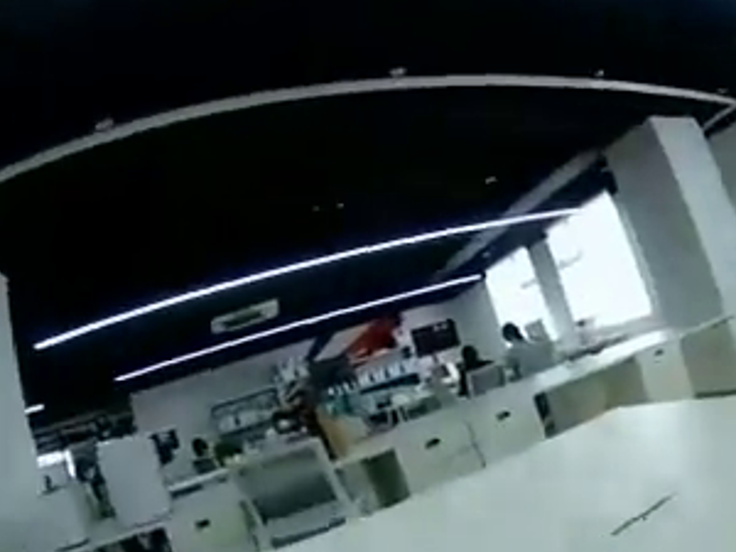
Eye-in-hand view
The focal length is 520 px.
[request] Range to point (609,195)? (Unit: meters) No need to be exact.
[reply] 5.2 m
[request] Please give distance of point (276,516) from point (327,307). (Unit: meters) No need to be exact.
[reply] 3.6 m
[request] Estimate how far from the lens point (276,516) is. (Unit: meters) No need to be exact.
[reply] 2.1 m
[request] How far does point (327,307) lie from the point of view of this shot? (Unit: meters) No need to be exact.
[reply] 5.6 m
